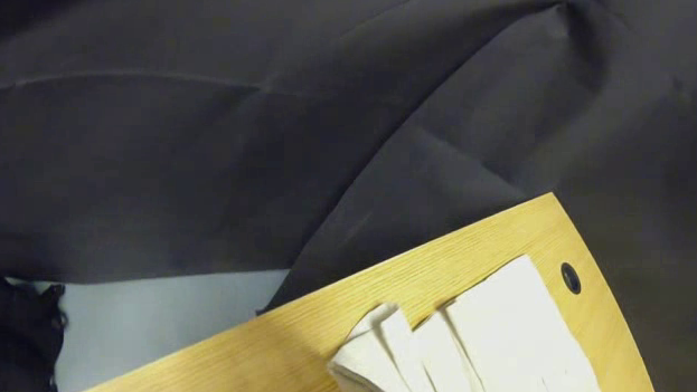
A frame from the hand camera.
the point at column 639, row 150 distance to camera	43 cm
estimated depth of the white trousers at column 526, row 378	27 cm
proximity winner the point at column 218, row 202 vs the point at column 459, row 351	The point at column 459, row 351
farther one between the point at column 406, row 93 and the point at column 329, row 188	The point at column 329, row 188
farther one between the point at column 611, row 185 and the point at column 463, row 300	The point at column 611, row 185
